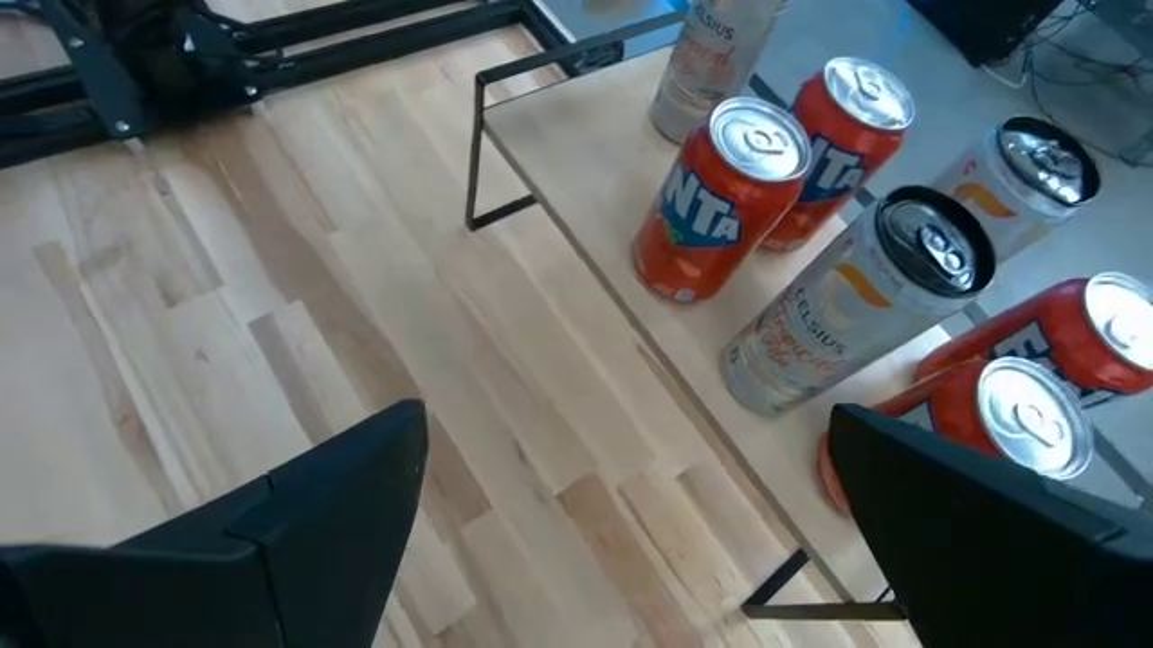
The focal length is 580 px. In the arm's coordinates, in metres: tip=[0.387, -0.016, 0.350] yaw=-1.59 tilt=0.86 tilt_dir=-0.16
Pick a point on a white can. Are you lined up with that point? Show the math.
White can: pixel (726, 27)
Going straight down, the gripper lands at: (519, 575)
Gap right in the image ≈ 0.091 m
Gap up in the image ≈ 0.291 m
Image right, in the arm's axes = (cos(yaw), sin(yaw)) = (cos(-1.59), sin(-1.59)) = (-0.019, -1.000)
Image up, in the arm's axes = (-sin(yaw), cos(yaw)) = (1.000, -0.019)
Move = gap right × image right + gap up × image up = 0.091 × (-0.019, -1.000) + 0.291 × (1.000, -0.019) = (0.289, -0.097) m
New position = tip + move = (0.387, -0.016) + (0.289, -0.097) = (0.676, -0.113) m
Length of the move = √(0.289² + (-0.097)²) = 0.305 m
Lined up (within 0.02 m)? 0.305 ≥ 0.02, so no
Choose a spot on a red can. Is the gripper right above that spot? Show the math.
Red can: pixel (730, 189)
Going straight down, the gripper lands at: (519, 575)
Gap right in the image ≈ 0.077 m
Gap up in the image ≈ 0.158 m
Image right, in the arm's axes = (cos(yaw), sin(yaw)) = (cos(-1.59), sin(-1.59)) = (-0.019, -1.000)
Image up, in the arm's axes = (-sin(yaw), cos(yaw)) = (1.000, -0.019)
Move = gap right × image right + gap up × image up = 0.077 × (-0.019, -1.000) + 0.158 × (1.000, -0.019) = (0.157, -0.080) m
New position = tip + move = (0.387, -0.016) + (0.157, -0.080) = (0.544, -0.096) m
Length of the move = √(0.157² + (-0.080)²) = 0.176 m
Lined up (within 0.02 m)? 0.176 ≥ 0.02, so no
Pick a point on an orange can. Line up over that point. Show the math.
Orange can: pixel (998, 404)
Going straight down, the gripper lands at: (519, 575)
Gap right in the image ≈ 0.186 m
Gap up in the image ≈ 0.053 m
Image right, in the arm's axes = (cos(yaw), sin(yaw)) = (cos(-1.59), sin(-1.59)) = (-0.019, -1.000)
Image up, in the arm's axes = (-sin(yaw), cos(yaw)) = (1.000, -0.019)
Move = gap right × image right + gap up × image up = 0.186 × (-0.019, -1.000) + 0.053 × (1.000, -0.019) = (0.049, -0.187) m
New position = tip + move = (0.387, -0.016) + (0.049, -0.187) = (0.436, -0.203) m
Length of the move = √(0.049² + (-0.187)²) = 0.193 m
Lined up already (within 0.02 m)? 0.193 ≥ 0.02, so no
